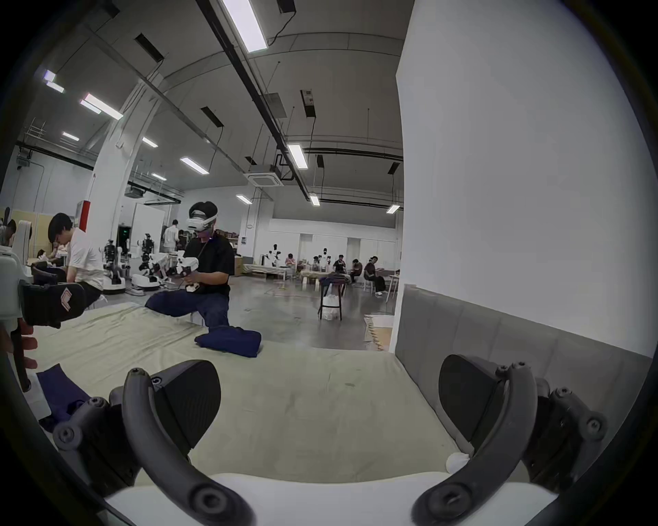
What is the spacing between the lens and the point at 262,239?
790.1cm

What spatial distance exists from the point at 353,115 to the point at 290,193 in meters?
4.421

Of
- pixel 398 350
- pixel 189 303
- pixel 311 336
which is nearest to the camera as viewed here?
pixel 398 350

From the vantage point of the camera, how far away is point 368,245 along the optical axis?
26.372ft

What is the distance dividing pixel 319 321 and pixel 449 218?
8.570 ft

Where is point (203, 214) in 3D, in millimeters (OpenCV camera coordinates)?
(-886, -346, 1166)

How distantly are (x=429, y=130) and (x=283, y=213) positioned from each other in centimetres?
769.1

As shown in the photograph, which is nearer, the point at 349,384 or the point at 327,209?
the point at 349,384

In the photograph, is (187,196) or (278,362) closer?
(278,362)

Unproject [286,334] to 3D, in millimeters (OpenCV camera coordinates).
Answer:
(-537, 903, 2330)

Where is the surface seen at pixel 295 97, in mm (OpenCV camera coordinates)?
(-904, -4539, 4009)

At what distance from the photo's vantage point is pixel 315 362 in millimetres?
801

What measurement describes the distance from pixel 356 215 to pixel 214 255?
7.515 metres

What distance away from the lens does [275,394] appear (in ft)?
1.762

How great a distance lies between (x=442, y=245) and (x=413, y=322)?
0.393 m

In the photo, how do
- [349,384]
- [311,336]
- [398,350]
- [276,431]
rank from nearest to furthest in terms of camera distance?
[276,431] → [349,384] → [398,350] → [311,336]

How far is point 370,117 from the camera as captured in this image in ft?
15.142

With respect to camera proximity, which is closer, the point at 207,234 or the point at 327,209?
the point at 207,234

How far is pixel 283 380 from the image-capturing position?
0.627 meters

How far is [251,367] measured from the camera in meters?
0.672

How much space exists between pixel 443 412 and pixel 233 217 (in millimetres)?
9394

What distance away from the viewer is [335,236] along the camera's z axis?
315.47 inches

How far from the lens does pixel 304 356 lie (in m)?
0.849
